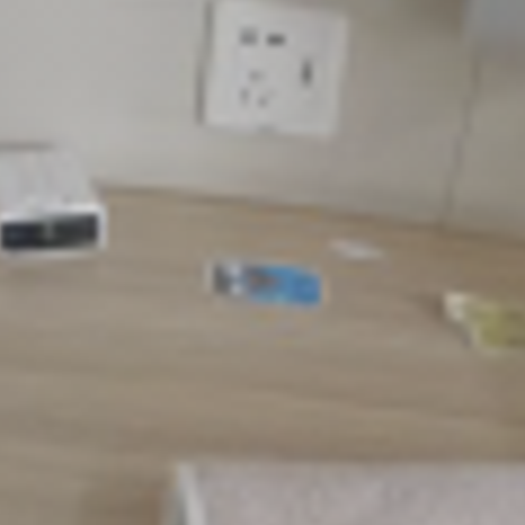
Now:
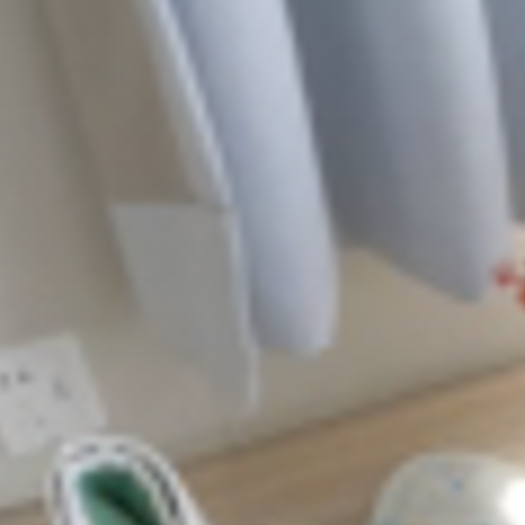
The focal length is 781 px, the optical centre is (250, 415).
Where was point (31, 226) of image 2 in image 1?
out of view
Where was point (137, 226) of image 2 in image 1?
out of view
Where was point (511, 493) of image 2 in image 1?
out of view
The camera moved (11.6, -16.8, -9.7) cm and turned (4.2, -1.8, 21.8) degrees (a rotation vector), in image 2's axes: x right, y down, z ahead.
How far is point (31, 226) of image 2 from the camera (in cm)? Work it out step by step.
Same point in image 1: out of view, so can't triangulate
Depth ≈ 52.2 cm
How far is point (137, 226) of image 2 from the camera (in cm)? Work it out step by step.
Same point in image 1: out of view, so can't triangulate
Depth ≈ 44.4 cm
